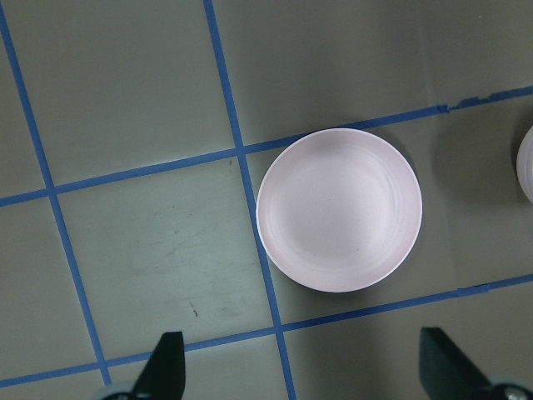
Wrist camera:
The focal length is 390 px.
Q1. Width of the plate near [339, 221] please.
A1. 19.9 centimeters.

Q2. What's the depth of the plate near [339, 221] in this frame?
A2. 48.9 centimeters.

